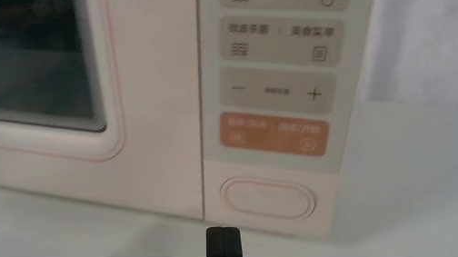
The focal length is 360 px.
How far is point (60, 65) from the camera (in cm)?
21.4
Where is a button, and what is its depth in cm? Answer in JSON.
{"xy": [289, 92], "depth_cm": 18.4}
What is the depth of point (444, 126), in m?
0.37
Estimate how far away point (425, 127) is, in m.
0.37
